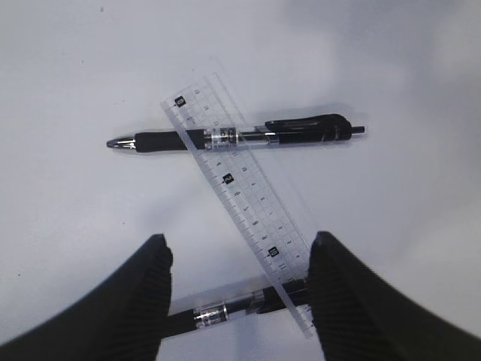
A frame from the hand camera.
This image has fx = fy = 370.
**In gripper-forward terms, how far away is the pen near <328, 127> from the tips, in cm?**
about 10.4 cm

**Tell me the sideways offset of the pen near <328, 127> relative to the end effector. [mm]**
right by 54 mm

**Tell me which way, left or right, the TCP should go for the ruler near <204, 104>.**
left

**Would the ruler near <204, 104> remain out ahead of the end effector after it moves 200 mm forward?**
no

